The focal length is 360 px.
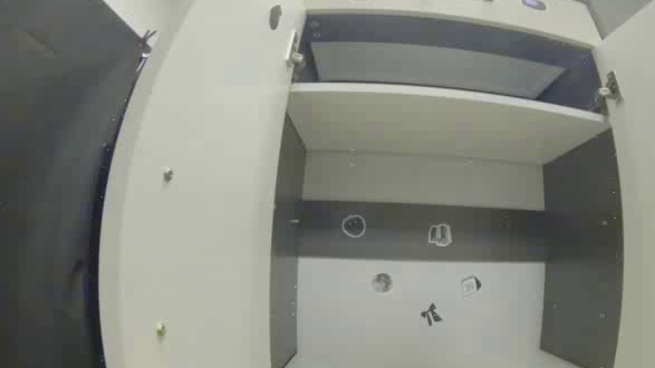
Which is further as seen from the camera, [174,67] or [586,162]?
[586,162]

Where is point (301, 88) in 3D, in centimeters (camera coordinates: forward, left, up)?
(50.2, 4.0, 15.8)

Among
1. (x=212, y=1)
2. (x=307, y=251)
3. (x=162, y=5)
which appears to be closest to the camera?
(x=212, y=1)

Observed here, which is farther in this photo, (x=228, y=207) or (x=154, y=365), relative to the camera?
(x=228, y=207)

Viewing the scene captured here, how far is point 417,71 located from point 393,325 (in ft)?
1.953

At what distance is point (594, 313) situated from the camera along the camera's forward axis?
0.408 metres

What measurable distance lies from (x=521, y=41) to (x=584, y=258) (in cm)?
46.4

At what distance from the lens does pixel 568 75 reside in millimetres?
573

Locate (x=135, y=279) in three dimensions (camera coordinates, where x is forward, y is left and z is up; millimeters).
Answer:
(167, 106, -52)

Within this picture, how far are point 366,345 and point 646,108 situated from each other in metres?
0.679

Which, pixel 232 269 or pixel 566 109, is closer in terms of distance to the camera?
pixel 232 269

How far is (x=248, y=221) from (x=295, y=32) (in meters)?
0.346

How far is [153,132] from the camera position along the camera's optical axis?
18.9 cm

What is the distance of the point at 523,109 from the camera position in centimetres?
46.6

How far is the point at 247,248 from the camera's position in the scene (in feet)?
1.137

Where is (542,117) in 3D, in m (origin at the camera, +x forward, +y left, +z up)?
(0.476, -0.327, 0.132)

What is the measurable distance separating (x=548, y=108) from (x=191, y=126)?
482mm

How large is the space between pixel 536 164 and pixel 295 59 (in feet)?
1.740

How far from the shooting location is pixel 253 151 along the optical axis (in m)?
0.370

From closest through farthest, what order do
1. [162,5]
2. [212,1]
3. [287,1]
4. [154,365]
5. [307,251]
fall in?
[154,365], [212,1], [287,1], [307,251], [162,5]

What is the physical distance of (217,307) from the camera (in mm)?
266

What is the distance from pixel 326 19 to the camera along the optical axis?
58.8cm

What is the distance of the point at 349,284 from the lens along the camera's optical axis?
0.644m
